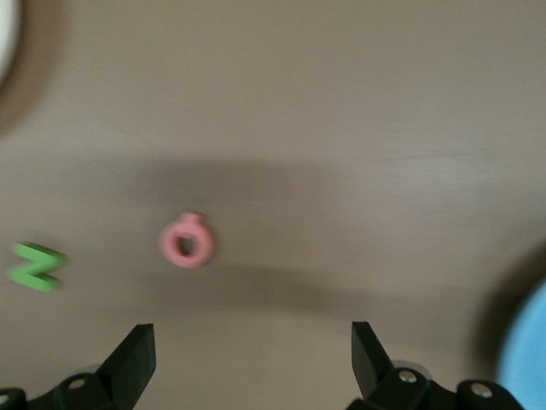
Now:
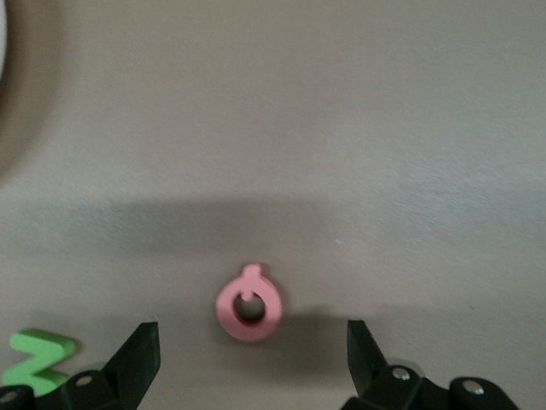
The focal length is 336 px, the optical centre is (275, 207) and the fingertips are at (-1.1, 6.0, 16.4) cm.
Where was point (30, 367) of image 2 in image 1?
[30, 270]
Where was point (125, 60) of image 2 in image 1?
[112, 46]
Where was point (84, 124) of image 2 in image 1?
[75, 92]
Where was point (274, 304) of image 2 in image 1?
[208, 244]
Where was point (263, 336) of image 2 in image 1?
[195, 265]
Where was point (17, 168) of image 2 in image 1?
[22, 121]
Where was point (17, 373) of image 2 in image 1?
[20, 272]
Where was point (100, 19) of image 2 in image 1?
[94, 10]
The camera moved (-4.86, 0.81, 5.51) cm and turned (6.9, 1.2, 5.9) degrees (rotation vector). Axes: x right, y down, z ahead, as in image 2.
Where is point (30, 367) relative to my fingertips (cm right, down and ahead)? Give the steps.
Match in image 1: (30, 270)
Lens distortion: small
With the camera's turn undone = (30, 270) rotated by (-6.9, -1.2, -5.9) degrees = (20, 341)
Disparity in y = 341 - 367 = -26 px
Pixels from centre = 341 - 207 = 134 px
Depth = (focal length × move down - pixels from centre × move ahead) / disparity = (336 × 0.81 - 134 × 5.51) / (-26) = (272.16 - 738.34) / (-26) = -466.18 / (-26) = 17.9 cm
Right of the camera ≈ -13.2 cm
Down from the camera ≈ 8.6 cm
From the fingertips = (right, down, depth) - fingertips = (-13.2, 8.6, 17.9) - (-1.1, 6.0, 16.4) = (-12.1, 2.6, 1.5) cm
Between the fingers? no
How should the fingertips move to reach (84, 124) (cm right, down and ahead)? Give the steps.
Match in image 1: (75, 92)
Lens distortion: small
With the camera's turn undone = (75, 92) rotated by (-6.9, -1.2, -5.9) degrees = (63, 155)
Disparity in y = 155 - 124 = 31 px
Pixels from centre = 155 - 207 = -52 px
Depth = (focal length × move down - pixels from centre × move ahead) / disparity = (336 × 0.81 - (-52) × 5.51) / 31 = (272.16 - (-286.52)) / 31 = 558.68 / 31 = 18.0 cm
Right of the camera ≈ -10.4 cm
Down from the camera ≈ -4.5 cm
From the fingertips = (right, down, depth) - fingertips = (-10.4, -4.5, 18.0) - (-1.1, 6.0, 16.4) = (-9.3, -10.5, 1.6) cm
Between the fingers? no
